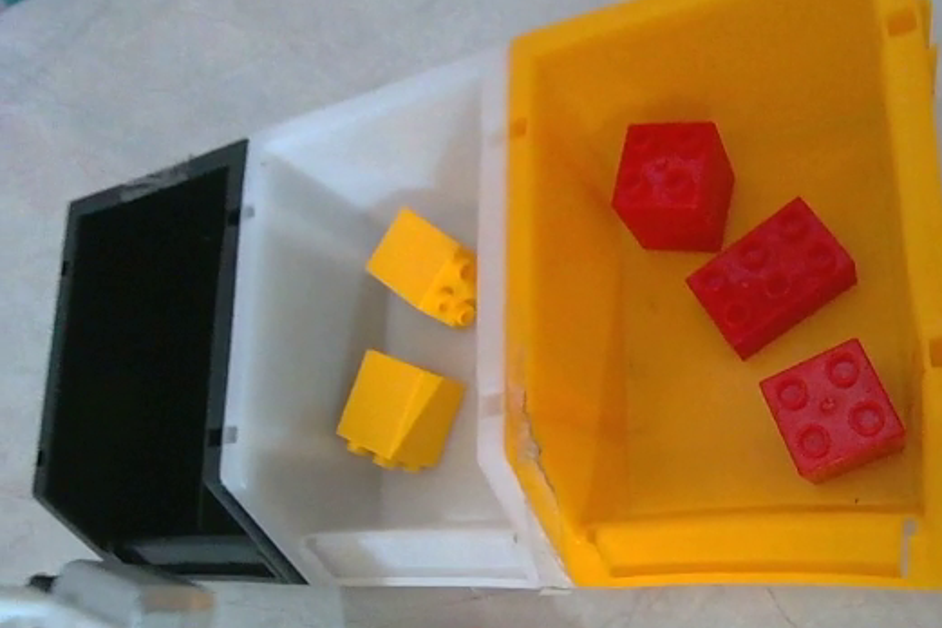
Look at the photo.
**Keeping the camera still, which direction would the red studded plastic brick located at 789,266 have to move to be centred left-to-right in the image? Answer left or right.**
left

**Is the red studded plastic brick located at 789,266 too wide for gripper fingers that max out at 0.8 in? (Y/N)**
Y

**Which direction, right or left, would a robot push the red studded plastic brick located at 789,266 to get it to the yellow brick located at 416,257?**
left

